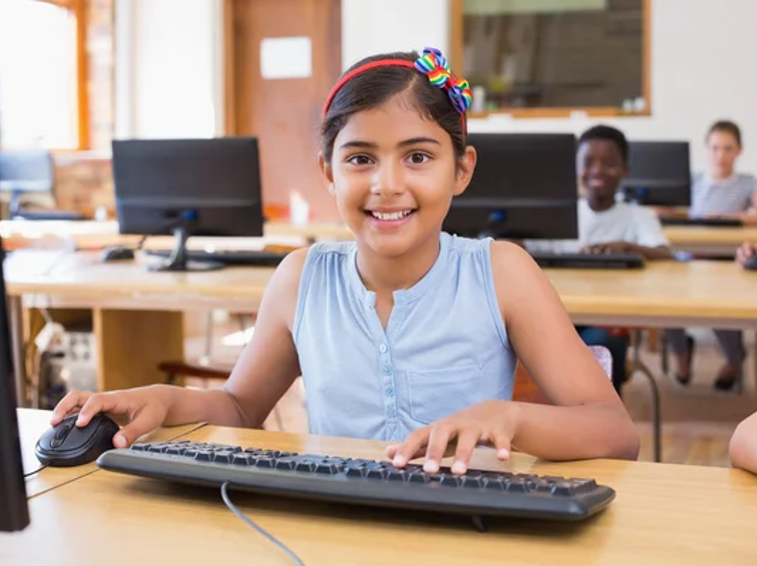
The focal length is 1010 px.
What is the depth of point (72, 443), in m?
1.047
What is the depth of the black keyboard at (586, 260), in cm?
283.2
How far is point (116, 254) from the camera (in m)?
3.188
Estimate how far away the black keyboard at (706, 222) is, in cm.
457.0
